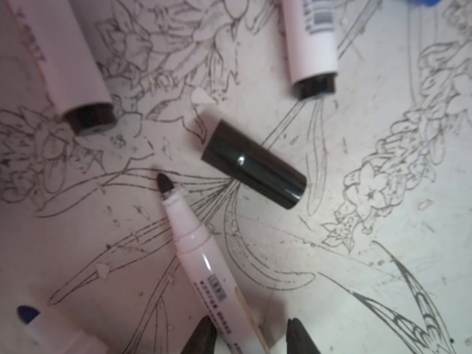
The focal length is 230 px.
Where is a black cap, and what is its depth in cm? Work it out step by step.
Location: (232, 152)
Edges: (210, 138), (303, 192)
Apparent span = √((303 - 210)² + (192 - 138)²) = 108 px
Physical span ≈ 3.3 cm
Depth = focal length × physical span / apparent span = 230 × 3.3 / 108 = 7.0 cm
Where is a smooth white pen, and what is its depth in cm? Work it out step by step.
Location: (200, 257)
Edges: (203, 302), (237, 285)
Apparent span = √((237 - 203)² + (302 - 285)²) = 38 px
Physical span ≈ 1.3 cm
Depth = focal length × physical span / apparent span = 230 × 1.3 / 38 = 7.9 cm
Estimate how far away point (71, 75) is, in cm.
6.2
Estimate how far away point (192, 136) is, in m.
0.08
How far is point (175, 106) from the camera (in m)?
0.08
